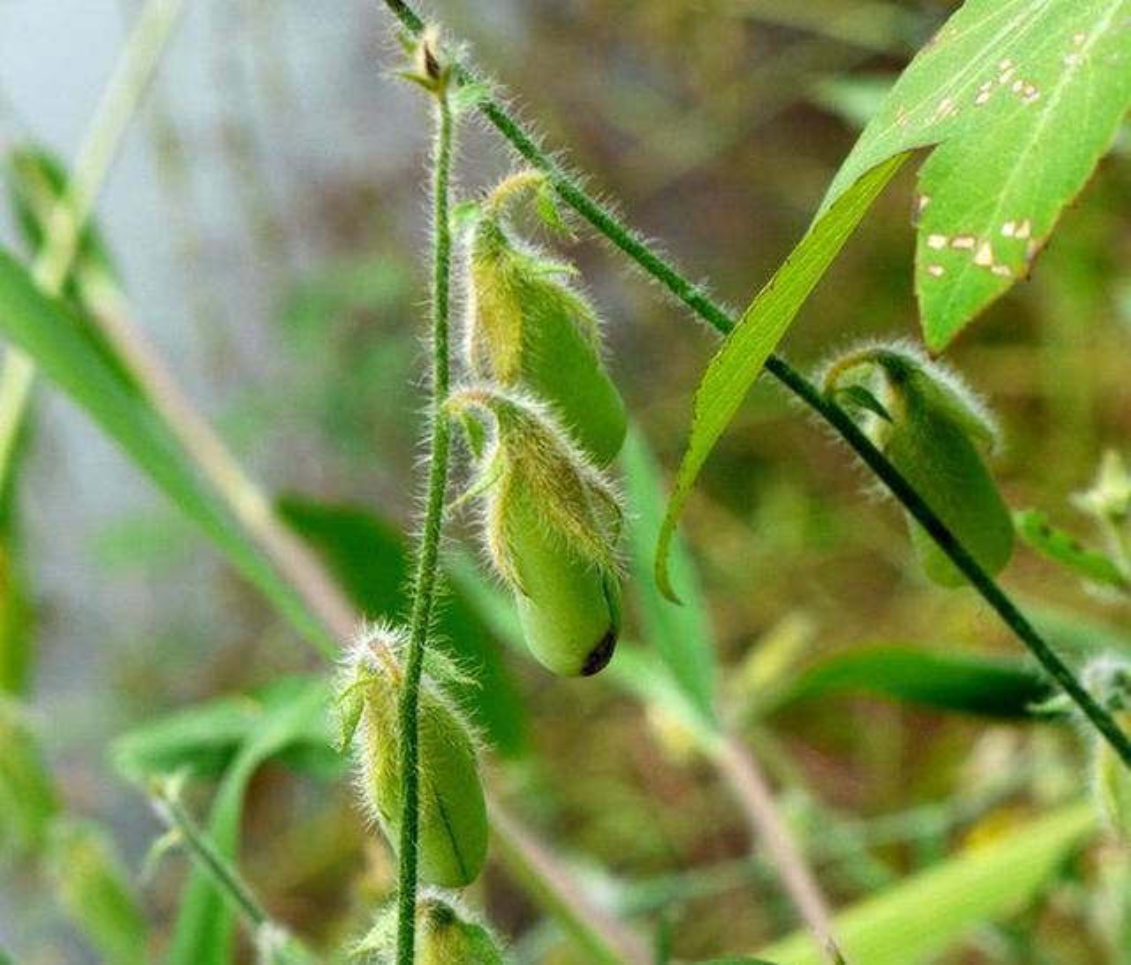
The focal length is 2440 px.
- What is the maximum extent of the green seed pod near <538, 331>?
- 0.03 m
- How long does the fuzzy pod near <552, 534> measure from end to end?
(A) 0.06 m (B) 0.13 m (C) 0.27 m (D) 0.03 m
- D
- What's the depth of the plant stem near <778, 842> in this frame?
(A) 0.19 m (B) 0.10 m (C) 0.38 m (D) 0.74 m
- C
